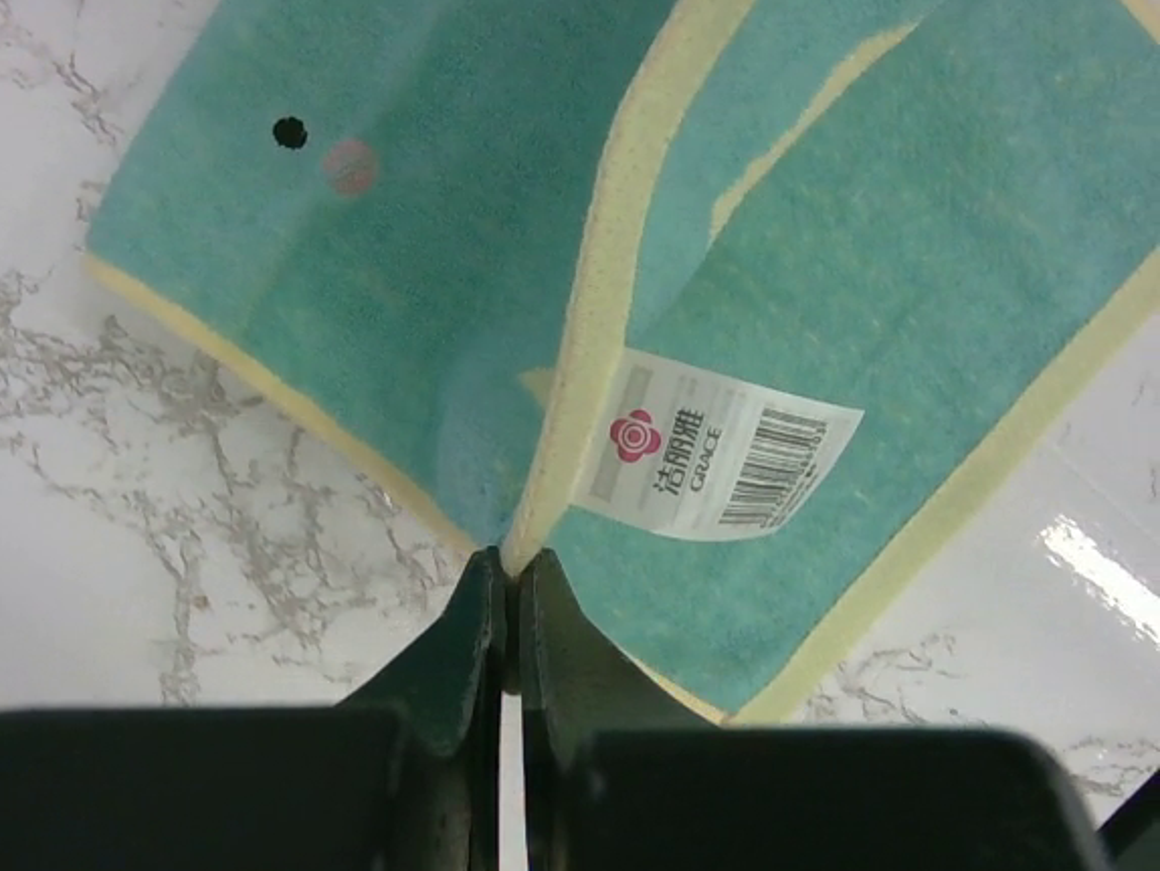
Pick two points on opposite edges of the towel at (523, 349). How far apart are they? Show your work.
Real size ≈ 27.5 cm
Edge pixels: (205, 349), (1112, 349)
Size in pixels = 1112 − 205 = 907 px
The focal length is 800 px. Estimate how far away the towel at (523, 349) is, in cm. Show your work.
Depth = focal length × real size ÷ size in pixels = 800 × 27.5 ÷ 907 = 24.3 cm
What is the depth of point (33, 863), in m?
0.030
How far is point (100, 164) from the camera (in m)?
0.221
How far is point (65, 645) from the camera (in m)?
0.249
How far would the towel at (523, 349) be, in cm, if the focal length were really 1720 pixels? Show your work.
Depth = focal length × real size ÷ size in pixels = 1720 × 27.5 ÷ 907 = 52.1 cm
